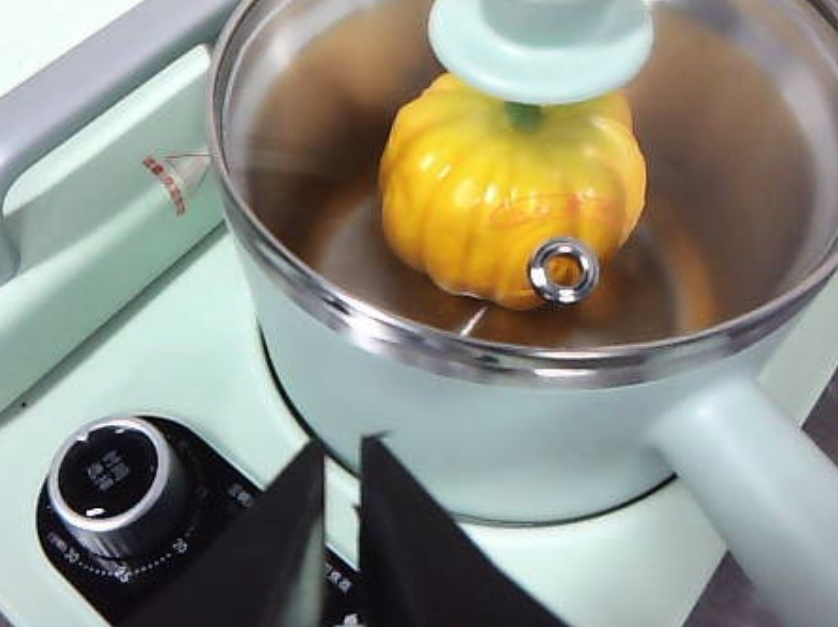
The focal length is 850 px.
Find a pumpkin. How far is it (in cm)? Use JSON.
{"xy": [484, 177], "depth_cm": 24.3}
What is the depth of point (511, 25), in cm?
18.1
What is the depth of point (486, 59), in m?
0.185
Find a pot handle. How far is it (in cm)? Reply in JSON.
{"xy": [823, 558], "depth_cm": 16.3}
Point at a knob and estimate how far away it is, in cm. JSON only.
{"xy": [117, 479], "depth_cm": 22.7}
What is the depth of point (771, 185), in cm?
22.5
